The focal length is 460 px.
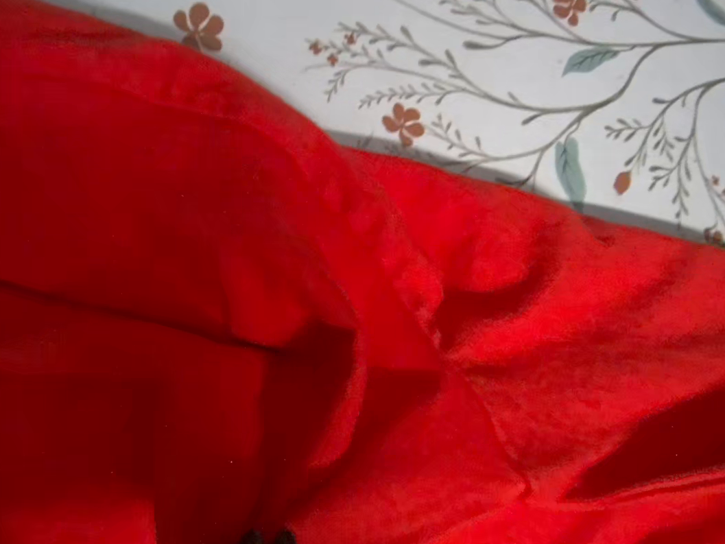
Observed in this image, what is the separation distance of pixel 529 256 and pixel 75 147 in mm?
148

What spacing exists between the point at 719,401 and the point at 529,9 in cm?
15.3

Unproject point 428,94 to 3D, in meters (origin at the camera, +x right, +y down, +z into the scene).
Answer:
(0.021, -0.058, 0.175)

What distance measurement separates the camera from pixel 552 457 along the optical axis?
16.3 cm

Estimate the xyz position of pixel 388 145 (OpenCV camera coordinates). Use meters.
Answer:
(0.007, -0.040, 0.166)

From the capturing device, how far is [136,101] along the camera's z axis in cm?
12.2

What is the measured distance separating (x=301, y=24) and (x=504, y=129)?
82 mm

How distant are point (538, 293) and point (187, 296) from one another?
11.6cm

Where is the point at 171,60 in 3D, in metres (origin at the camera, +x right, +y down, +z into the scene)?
(-0.054, -0.056, 0.125)

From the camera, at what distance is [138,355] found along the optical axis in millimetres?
115

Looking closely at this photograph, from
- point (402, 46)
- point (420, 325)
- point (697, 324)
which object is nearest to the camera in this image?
point (420, 325)

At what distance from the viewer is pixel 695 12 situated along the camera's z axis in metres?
0.235

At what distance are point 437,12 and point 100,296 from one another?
0.150 metres

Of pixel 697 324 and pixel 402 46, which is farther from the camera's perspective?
pixel 697 324

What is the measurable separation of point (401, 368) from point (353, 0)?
119 mm

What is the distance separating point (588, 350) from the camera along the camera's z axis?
0.181m

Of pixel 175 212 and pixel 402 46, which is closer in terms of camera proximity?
pixel 175 212

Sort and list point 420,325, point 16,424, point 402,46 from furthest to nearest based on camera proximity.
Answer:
point 402,46 → point 420,325 → point 16,424

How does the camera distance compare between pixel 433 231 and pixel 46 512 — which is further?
pixel 433 231

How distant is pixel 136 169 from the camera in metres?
0.122

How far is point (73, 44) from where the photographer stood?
4.43 inches

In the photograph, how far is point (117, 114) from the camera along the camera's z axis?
0.120 m

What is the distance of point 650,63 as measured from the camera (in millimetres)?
220
